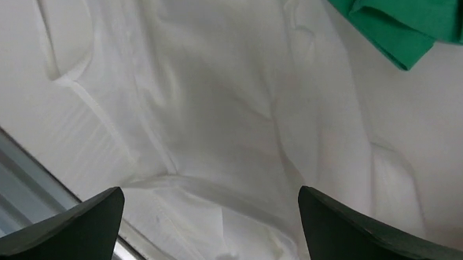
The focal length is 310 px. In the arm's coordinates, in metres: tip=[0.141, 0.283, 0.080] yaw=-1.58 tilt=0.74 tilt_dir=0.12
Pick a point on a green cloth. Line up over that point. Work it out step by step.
Green cloth: pixel (404, 9)
Going straight down, the gripper lands at: (221, 170)
Error right in the picture ≈ 0.104 m
Error up in the picture ≈ 0.098 m
Picture right, in the arm's axes = (cos(yaw), sin(yaw)) = (cos(-1.58), sin(-1.58)) = (-0.009, -1.000)
Picture up, in the arm's axes = (-sin(yaw), cos(yaw)) = (1.000, -0.009)
Move = error right · picture right + error up · picture up = 0.104 · (-0.009, -1.000) + 0.098 · (1.000, -0.009) = (0.097, -0.105) m
New position = tip + move = (0.141, 0.283) + (0.097, -0.105) = (0.238, 0.178) m
Length of the move = √(0.097² + (-0.105)²) = 0.143 m
Lined up already (within 0.02 m)? 0.143 ≥ 0.02, so no
